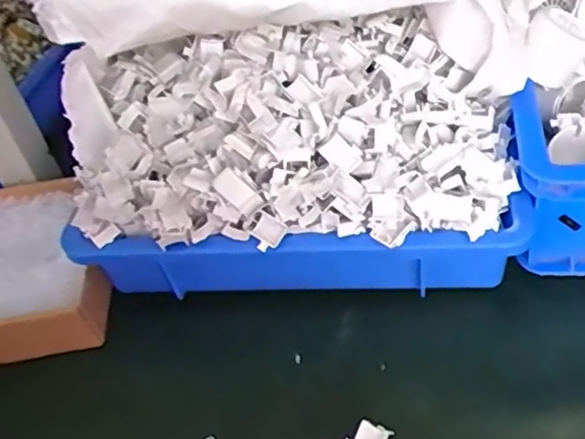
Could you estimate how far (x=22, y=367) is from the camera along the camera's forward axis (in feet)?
1.82

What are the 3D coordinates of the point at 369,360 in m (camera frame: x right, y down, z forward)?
(0.061, 0.109, 0.491)

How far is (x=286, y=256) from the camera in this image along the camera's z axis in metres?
0.49

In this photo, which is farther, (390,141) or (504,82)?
(504,82)

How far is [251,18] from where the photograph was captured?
444 mm

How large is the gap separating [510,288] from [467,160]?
0.12 m

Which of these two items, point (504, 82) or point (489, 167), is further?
point (504, 82)

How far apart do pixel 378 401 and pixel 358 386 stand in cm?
1.9

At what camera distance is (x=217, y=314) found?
0.56m

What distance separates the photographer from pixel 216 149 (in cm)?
50.8

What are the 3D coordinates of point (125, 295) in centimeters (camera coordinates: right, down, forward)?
(-14.5, 6.6, 57.5)

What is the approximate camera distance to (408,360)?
48.8 centimetres

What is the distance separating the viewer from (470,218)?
1.527ft

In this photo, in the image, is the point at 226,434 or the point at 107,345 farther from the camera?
the point at 107,345

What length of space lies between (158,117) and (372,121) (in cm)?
17.7

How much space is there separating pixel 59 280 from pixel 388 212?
282mm

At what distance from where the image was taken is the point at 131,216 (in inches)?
19.76

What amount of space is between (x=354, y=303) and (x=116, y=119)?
0.25m

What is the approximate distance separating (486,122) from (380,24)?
0.12m

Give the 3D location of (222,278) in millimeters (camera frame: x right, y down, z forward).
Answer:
(-57, 49, 539)

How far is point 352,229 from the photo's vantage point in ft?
1.57
